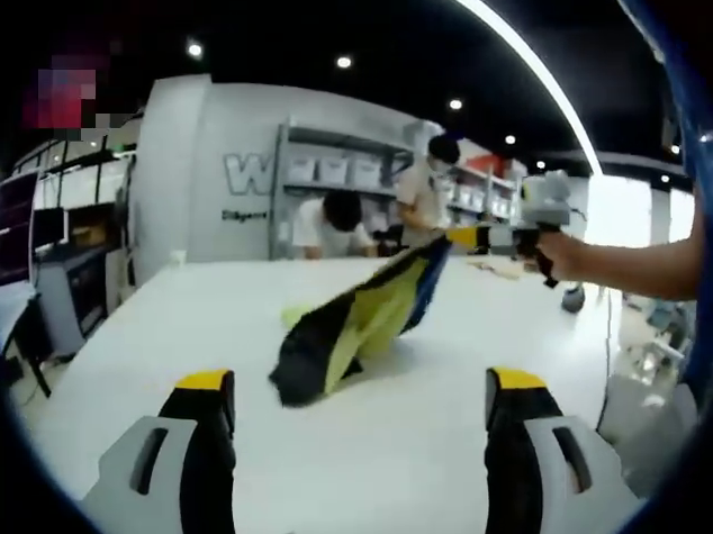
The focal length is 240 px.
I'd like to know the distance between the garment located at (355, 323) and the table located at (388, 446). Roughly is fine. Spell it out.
Eighteen centimetres.
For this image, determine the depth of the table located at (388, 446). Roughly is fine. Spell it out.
Twenty-two centimetres.
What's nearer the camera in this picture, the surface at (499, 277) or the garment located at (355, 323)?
The garment located at (355, 323).
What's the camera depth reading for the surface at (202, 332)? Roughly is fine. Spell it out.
Forty-one centimetres.
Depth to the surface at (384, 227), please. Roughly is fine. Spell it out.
Two hundred eighty-three centimetres.
